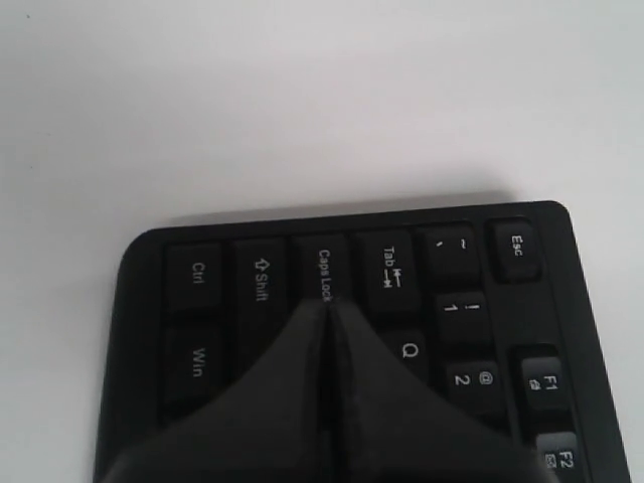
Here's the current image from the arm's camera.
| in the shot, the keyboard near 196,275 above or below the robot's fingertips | above |
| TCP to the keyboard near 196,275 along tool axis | 27 mm |
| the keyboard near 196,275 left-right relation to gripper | left |
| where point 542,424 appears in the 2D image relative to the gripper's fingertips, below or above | below |
